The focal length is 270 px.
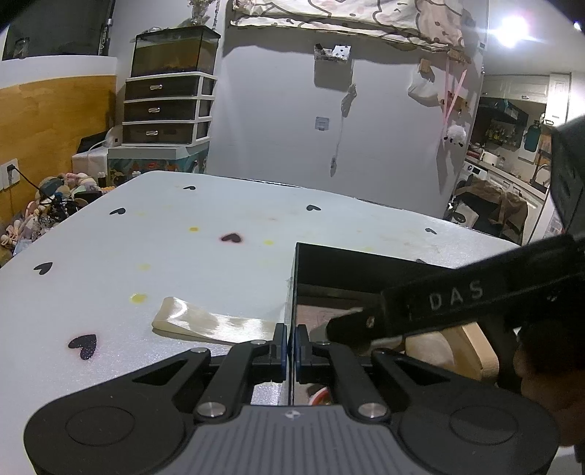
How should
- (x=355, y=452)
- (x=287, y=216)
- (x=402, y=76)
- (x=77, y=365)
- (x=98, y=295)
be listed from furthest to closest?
(x=402, y=76)
(x=287, y=216)
(x=98, y=295)
(x=77, y=365)
(x=355, y=452)

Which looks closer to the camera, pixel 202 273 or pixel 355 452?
pixel 355 452

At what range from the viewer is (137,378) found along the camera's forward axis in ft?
0.23

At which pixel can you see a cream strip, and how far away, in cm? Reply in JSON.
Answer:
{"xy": [212, 323], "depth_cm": 23.0}

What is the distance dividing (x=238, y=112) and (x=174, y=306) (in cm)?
104.4

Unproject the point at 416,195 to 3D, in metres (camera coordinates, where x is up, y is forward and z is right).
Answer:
(0.323, 1.122, 0.569)

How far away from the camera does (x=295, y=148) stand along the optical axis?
3.534 feet

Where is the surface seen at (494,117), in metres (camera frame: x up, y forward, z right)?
(1.783, 2.215, 2.415)

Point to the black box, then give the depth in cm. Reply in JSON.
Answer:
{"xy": [366, 262], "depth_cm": 24.7}

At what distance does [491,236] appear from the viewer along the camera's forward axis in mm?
591

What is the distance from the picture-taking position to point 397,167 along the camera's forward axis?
106.9 cm

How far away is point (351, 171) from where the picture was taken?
43.50 inches

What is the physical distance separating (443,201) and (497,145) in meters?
2.43

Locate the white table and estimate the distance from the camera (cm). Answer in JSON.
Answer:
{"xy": [146, 255], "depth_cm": 30.3}

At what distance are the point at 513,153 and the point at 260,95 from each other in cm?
287.5

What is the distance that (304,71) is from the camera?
0.89m

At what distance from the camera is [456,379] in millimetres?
63

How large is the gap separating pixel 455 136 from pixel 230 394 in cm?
125.0

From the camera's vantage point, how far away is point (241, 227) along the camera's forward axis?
0.40 m

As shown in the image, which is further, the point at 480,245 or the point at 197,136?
the point at 197,136
